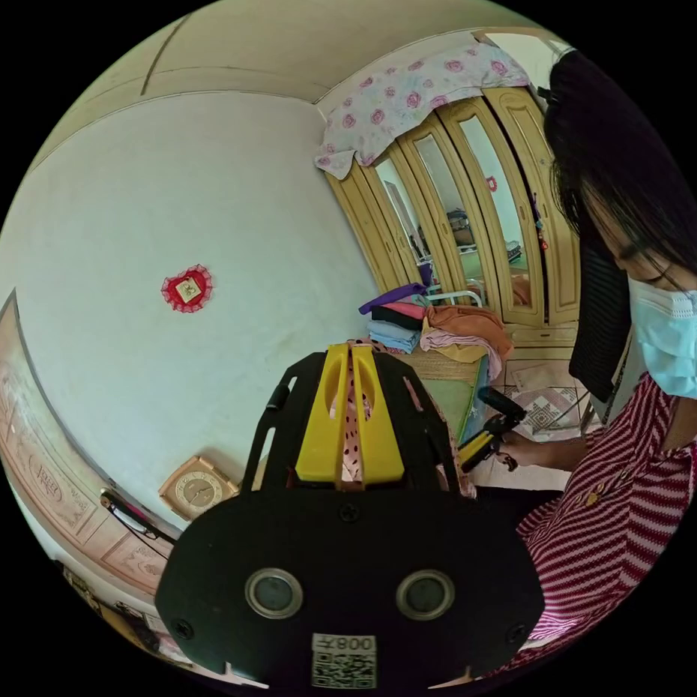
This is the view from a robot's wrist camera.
Operator: Could you estimate how far the surface at 217,319 is from the camera? (Unit: centimeters) Answer in JSON.
Robot: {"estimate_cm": 140}
Operator: Given 100cm, is the surface at 291,195 nearer the camera than that? Answer in JSON.
Robot: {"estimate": false}
Operator: Determine the distance from the surface at 375,189 to the surface at 291,195. (Unit: centimeters) Answer in JSON.
Robot: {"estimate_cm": 89}
Operator: Say which is more distant from the camera: the surface at 188,488 or the surface at 536,356. Answer in JSON.
Robot: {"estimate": "surface at 536,356"}
Operator: From where the camera stands, is the surface at 331,208 or the surface at 375,189 closer? Answer in JSON.
Robot: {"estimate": "surface at 375,189"}
